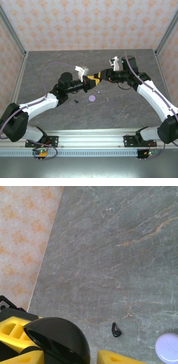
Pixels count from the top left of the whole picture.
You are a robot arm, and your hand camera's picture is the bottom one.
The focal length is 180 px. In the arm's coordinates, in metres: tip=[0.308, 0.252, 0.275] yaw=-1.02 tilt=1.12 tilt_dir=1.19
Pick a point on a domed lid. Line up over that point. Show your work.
Domed lid: pixel (59, 340)
Going straight down, the gripper lands at: (70, 358)
Error right in the picture: about 0.004 m
Error up in the picture: about 0.009 m
Picture right, in the arm's axes = (cos(yaw), sin(yaw)) = (cos(-1.02), sin(-1.02)) = (0.523, -0.852)
Picture up, in the arm's axes = (-sin(yaw), cos(yaw)) = (0.852, 0.523)
Move = error right * picture right + error up * picture up = 0.004 * (0.523, -0.852) + 0.009 * (0.852, 0.523) = (0.010, 0.001) m
Goal = tip + move = (0.308, 0.252) + (0.010, 0.001) = (0.318, 0.253) m
Length of the move = sqrt(0.010^2 + 0.001^2) = 0.010 m
Lined up before the move (within 0.02 m)? 0.010 < 0.02, so yes
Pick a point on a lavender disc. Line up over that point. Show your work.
Lavender disc: pixel (172, 349)
Going straight down, the gripper lands at: (70, 358)
Error right in the picture: about -0.042 m (as if seen from straight overhead; perspective puts the point's pixel right of the landing spot)
Error up in the picture: about 0.010 m
Picture right, in the arm's axes = (cos(yaw), sin(yaw)) = (cos(-1.02), sin(-1.02)) = (0.523, -0.852)
Picture up, in the arm's axes = (-sin(yaw), cos(yaw)) = (0.852, 0.523)
Move = error right * picture right + error up * picture up = -0.042 * (0.523, -0.852) + 0.010 * (0.852, 0.523) = (-0.013, 0.041) m
Goal = tip + move = (0.308, 0.252) + (-0.013, 0.041) = (0.295, 0.293) m
Length of the move = sqrt((-0.013)^2 + 0.041^2) = 0.043 m
Lined up before the move (within 0.02 m)? 0.043 >= 0.02, so no
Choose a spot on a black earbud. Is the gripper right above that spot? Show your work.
Black earbud: pixel (116, 330)
Going straight down, the gripper lands at: (70, 358)
Error right in the picture: about -0.152 m (as if seen from straight overhead; perspective puts the point's pixel right of the landing spot)
Error up in the picture: about 0.053 m
Picture right, in the arm's axes = (cos(yaw), sin(yaw)) = (cos(-1.02), sin(-1.02)) = (0.523, -0.852)
Picture up, in the arm's axes = (-sin(yaw), cos(yaw)) = (0.852, 0.523)
Move = error right * picture right + error up * picture up = -0.152 * (0.523, -0.852) + 0.053 * (0.852, 0.523) = (-0.034, 0.157) m
Goal = tip + move = (0.308, 0.252) + (-0.034, 0.157) = (0.274, 0.409) m
Length of the move = sqrt((-0.034)^2 + 0.157^2) = 0.161 m
Lined up (within 0.02 m)? 0.161 >= 0.02, so no
